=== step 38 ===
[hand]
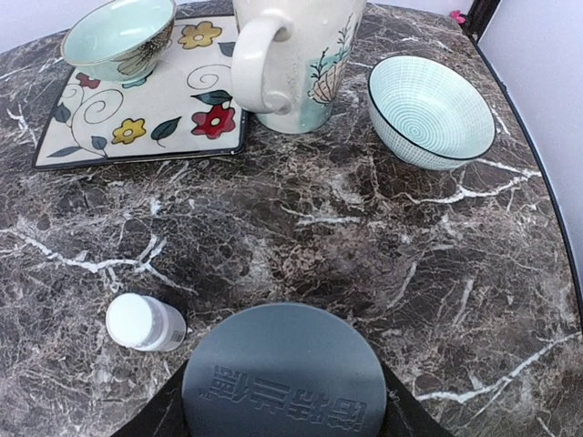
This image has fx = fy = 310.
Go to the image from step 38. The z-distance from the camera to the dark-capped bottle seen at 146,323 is 14.4 centimetres.
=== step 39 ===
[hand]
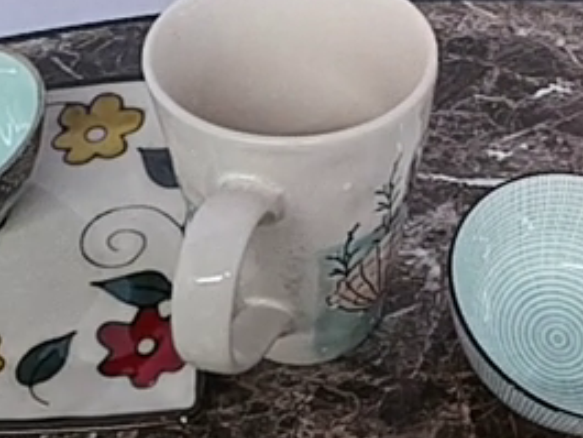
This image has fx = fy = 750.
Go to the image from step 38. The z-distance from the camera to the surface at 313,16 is 14.9 centimetres.
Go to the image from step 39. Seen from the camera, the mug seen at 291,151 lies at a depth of 20.7 centimetres.
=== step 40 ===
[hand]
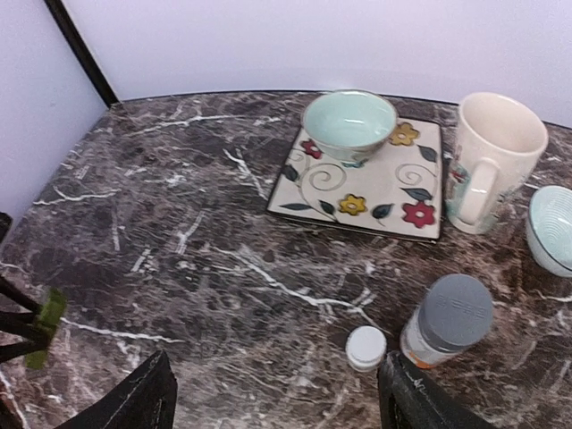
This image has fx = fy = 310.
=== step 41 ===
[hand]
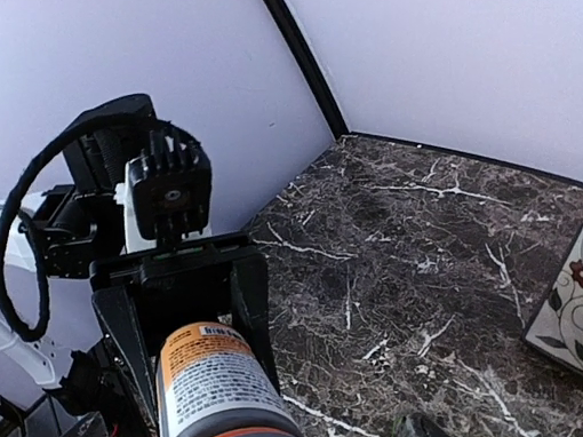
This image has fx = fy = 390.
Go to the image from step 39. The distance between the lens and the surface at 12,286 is 33.2 centimetres.
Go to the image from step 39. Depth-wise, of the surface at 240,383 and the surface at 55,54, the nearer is the surface at 240,383.
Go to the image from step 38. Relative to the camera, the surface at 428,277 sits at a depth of 21.6 centimetres.
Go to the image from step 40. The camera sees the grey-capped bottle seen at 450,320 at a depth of 16.9 centimetres.
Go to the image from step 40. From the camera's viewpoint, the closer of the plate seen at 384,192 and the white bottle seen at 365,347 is the white bottle.
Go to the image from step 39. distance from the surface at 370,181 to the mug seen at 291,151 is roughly 3.0 centimetres
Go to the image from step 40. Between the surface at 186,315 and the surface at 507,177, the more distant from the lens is the surface at 186,315.
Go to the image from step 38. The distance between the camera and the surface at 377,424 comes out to 6.6 centimetres.
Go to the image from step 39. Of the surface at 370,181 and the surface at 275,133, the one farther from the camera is the surface at 275,133.
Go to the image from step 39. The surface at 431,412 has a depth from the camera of 30.0 centimetres.
